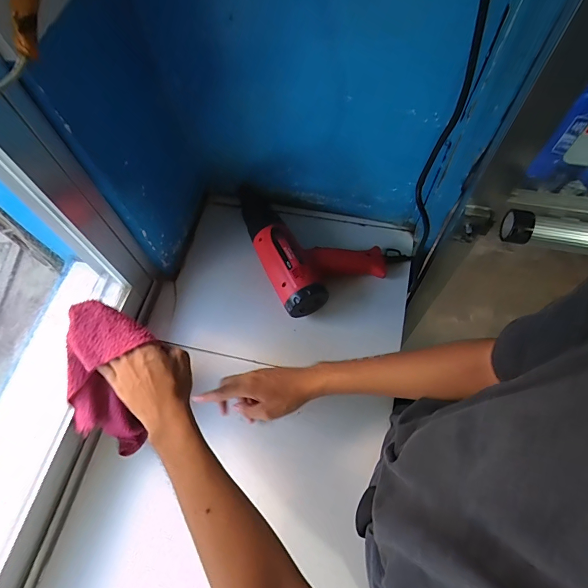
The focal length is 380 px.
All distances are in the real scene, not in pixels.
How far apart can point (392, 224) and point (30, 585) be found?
2.504 feet

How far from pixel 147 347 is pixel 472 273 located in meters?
1.485

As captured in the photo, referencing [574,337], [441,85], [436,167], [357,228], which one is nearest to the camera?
[574,337]

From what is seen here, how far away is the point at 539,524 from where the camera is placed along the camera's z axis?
206mm

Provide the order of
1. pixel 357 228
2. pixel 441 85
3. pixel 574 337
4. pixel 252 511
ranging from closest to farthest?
pixel 574 337, pixel 252 511, pixel 441 85, pixel 357 228

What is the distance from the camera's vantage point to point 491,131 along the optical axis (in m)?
0.459

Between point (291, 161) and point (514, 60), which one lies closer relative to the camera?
point (514, 60)

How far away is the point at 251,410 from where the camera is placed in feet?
1.687

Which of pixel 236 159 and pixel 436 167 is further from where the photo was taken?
pixel 236 159

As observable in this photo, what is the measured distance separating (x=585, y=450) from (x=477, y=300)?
1.565 metres

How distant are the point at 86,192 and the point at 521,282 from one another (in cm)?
160.2

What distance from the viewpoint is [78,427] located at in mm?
503

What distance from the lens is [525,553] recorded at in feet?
0.677

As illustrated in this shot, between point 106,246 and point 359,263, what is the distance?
0.381m

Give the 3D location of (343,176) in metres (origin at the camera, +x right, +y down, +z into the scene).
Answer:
(0.083, -0.199, 0.639)

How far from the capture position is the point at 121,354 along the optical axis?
439 millimetres

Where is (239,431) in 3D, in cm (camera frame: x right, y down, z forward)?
(-7.9, 20.1, 55.3)

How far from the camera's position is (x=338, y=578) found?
0.477 metres

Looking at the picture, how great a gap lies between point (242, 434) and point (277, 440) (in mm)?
52

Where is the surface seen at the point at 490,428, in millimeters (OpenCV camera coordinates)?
(145, 99, 279)

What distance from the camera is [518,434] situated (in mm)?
251

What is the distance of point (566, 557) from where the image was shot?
0.181 m

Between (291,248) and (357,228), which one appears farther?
(357,228)
